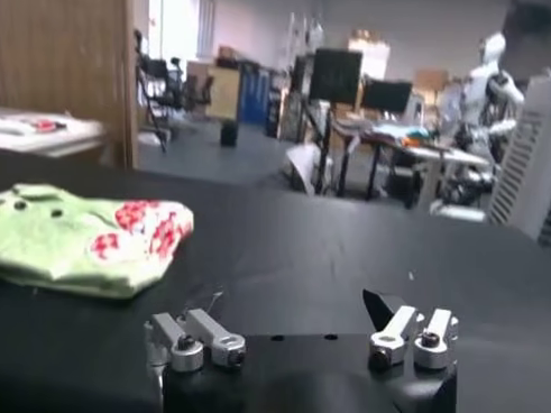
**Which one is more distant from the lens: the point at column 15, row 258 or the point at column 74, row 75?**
The point at column 74, row 75 is more distant.

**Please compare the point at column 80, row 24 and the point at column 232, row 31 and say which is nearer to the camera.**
The point at column 80, row 24 is closest.

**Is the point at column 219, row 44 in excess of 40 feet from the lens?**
no

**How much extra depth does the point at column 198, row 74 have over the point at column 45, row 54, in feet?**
The point at column 198, row 74 is farther by 18.2 feet.

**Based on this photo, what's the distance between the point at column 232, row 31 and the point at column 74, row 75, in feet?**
Just about 20.1 feet.

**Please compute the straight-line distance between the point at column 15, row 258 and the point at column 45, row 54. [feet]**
I'd say 4.8 feet.

